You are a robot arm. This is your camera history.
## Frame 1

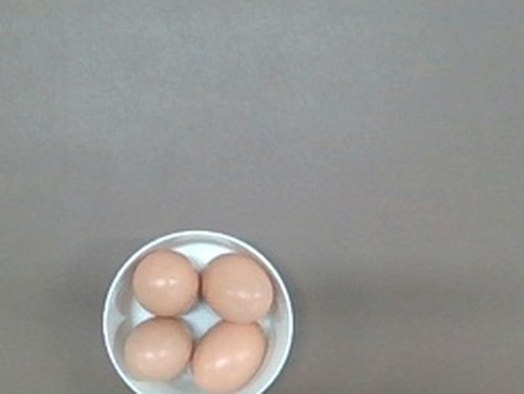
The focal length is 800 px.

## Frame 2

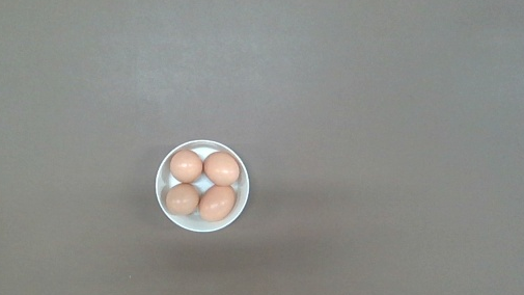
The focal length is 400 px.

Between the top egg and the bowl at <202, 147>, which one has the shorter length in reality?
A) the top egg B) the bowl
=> A) the top egg
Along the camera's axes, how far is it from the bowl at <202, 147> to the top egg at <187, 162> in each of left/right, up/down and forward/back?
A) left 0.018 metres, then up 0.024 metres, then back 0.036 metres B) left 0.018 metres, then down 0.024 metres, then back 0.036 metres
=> B) left 0.018 metres, then down 0.024 metres, then back 0.036 metres
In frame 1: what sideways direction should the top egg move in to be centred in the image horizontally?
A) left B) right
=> B) right
